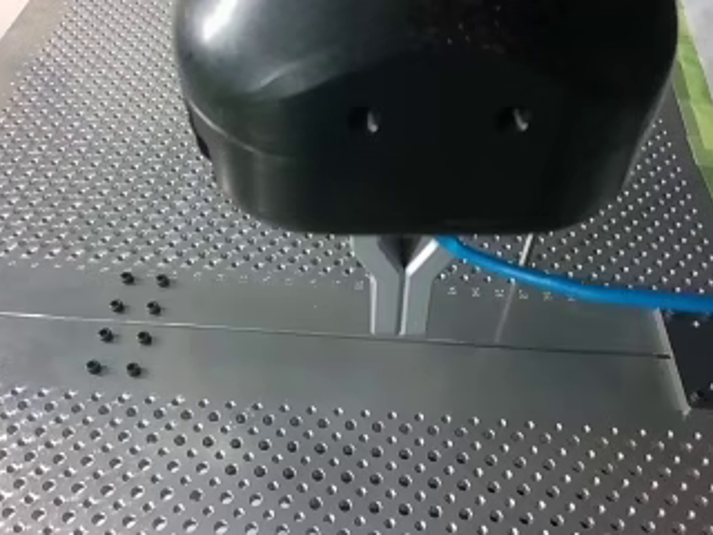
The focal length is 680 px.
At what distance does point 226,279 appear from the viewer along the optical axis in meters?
0.579

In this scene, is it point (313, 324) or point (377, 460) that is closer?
point (377, 460)

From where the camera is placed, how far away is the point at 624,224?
0.637 metres

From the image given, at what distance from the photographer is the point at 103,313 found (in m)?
0.551

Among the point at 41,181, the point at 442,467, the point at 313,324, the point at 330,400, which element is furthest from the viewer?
the point at 41,181

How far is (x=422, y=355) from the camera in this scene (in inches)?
20.94

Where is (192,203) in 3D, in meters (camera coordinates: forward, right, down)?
(0.641, -0.155, -0.060)

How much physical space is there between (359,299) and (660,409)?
0.245m

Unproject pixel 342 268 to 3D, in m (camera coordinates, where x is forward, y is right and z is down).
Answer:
(0.591, -0.013, 0.001)

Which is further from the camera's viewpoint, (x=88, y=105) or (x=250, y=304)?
(x=88, y=105)

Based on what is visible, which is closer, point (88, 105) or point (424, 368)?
point (424, 368)

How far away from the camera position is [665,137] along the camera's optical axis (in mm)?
727

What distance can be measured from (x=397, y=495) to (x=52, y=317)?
0.312 metres

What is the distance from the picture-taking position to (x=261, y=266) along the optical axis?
1.936 feet

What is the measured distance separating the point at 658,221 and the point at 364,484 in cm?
38.2

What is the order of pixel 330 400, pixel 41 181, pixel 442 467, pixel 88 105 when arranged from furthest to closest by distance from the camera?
1. pixel 88 105
2. pixel 41 181
3. pixel 330 400
4. pixel 442 467

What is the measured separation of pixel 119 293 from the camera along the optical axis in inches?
22.27

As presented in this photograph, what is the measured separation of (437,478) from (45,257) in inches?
15.09

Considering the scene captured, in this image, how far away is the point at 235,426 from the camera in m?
0.485

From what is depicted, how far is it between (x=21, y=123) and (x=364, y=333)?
1.462ft

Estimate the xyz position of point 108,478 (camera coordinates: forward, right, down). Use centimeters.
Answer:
(45.7, -16.9, 14.4)

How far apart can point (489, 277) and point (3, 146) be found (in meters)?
0.501

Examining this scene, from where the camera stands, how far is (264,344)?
53.5cm
